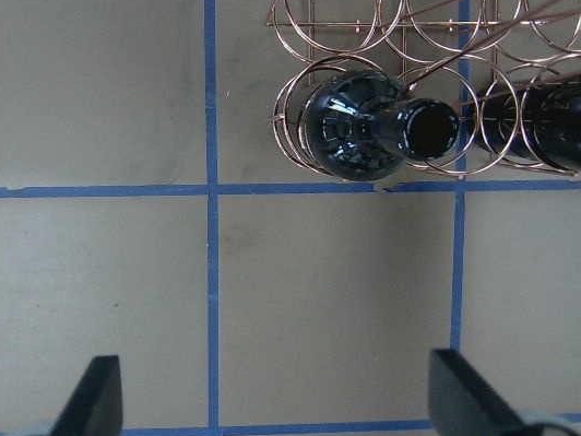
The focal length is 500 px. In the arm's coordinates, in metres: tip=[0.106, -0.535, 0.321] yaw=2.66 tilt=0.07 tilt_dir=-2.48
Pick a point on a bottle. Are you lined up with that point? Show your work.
Bottle: pixel (360, 127)
Where the gripper would land: (238, 230)
Gap right in the picture ≈ 0.066 m
Gap up in the picture ≈ 0.083 m
Picture right, in the arm's axes = (cos(yaw), sin(yaw)) = (cos(2.66), sin(2.66)) = (-0.886, 0.463)
Picture up, in the arm's axes = (-sin(yaw), cos(yaw)) = (-0.463, -0.886)
Move = gap right × picture right + gap up × picture up = 0.066 × (-0.886, 0.463) + 0.083 × (-0.463, -0.886) = (-0.097, -0.043) m
New position = tip + move = (0.106, -0.535) + (-0.097, -0.043) = (0.009, -0.578) m
Distance to move = √((-0.097)² + (-0.043)²) = 0.106 m
Lined up (within 0.02 m)? 0.106 ≥ 0.02, so no
